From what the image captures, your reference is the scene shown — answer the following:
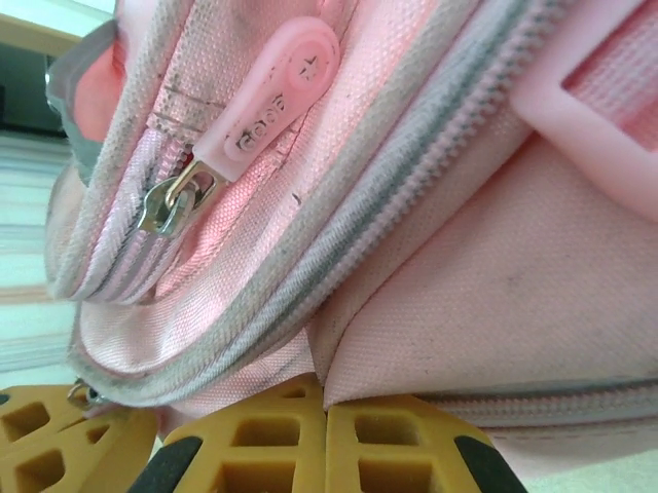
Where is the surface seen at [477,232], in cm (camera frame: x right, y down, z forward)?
(2.5, -0.2, 6.8)

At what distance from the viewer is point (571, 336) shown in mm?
64

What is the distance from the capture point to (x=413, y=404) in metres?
0.07

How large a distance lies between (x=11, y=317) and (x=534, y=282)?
748 mm

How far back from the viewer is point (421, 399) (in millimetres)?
80

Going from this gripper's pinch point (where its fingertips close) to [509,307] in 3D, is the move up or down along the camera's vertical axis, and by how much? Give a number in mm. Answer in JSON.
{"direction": "up", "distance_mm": 25}

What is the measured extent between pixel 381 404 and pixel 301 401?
0.01m

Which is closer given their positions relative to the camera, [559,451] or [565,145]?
[565,145]

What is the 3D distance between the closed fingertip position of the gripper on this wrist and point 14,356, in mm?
699

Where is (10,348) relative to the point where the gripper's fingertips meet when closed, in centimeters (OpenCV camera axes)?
(-47.7, 11.8, 49.7)

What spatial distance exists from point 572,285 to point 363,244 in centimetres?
3.3

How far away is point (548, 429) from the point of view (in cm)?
7.5

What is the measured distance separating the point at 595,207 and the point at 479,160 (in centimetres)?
1.8

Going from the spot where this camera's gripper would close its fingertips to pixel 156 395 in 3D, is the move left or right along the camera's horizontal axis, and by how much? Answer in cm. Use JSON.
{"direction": "left", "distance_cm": 3.9}

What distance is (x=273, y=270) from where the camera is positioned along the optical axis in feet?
0.23

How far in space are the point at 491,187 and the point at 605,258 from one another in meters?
0.02

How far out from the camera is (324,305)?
8.0 centimetres

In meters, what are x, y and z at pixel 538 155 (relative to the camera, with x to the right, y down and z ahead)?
(0.032, -0.014, 0.062)

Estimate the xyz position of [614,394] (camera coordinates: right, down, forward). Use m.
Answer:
(0.048, 0.025, 0.067)

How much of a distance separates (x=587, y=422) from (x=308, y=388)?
0.05 metres

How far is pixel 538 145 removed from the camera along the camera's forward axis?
0.06m

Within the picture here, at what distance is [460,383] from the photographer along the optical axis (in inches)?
2.87

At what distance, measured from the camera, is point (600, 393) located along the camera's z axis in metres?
0.07

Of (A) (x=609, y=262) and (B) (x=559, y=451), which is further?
(B) (x=559, y=451)
